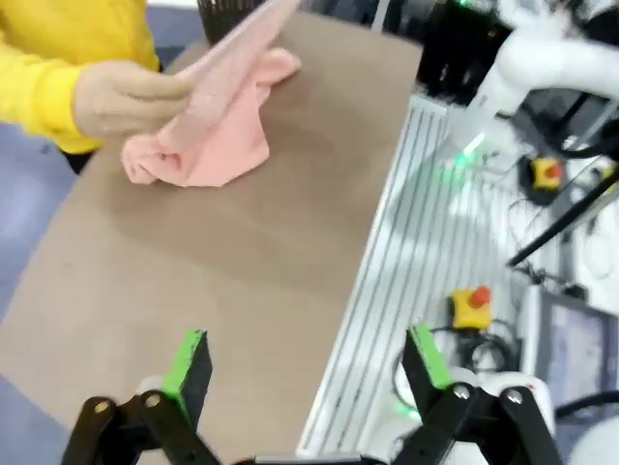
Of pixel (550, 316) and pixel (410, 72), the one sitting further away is pixel (410, 72).
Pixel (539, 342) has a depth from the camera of 642 millimeters.
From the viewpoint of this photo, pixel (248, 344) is 527 millimeters away.
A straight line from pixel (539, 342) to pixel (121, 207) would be 919 millimeters long.
